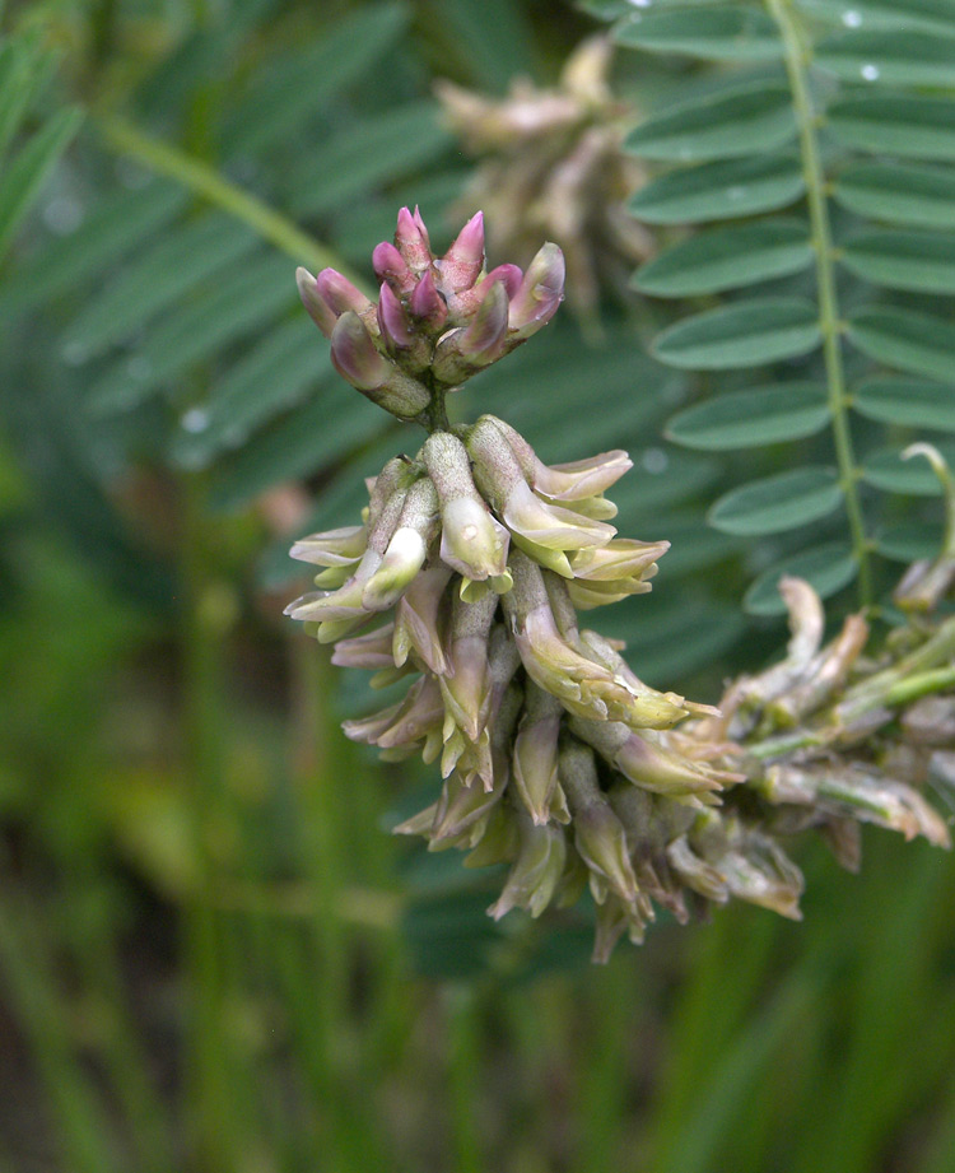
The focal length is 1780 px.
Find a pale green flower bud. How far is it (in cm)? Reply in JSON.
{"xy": [596, 825], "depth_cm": 13.3}
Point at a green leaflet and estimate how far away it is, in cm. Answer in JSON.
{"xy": [199, 330], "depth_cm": 20.5}
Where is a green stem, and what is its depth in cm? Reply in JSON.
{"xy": [222, 195], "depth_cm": 20.5}
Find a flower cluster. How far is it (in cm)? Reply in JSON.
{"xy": [558, 171], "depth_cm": 20.2}
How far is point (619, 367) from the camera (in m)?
0.21
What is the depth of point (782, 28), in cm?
18.1
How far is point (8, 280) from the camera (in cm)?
21.5
